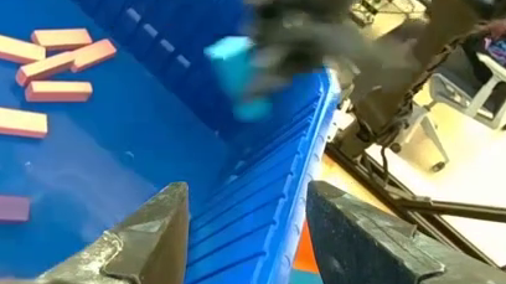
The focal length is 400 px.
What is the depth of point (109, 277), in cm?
5.9
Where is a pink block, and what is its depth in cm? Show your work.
Location: (44, 91)
Edges: (26, 91), (92, 91)
Size in the image = 92 - 26 = 66 px
Physical size ≈ 6.1 cm
Distance from the camera = focal length × physical size / size in the image = 400 × 6.1 / 66 = 37.0 cm
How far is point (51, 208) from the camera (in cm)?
32.2
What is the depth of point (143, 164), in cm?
39.6
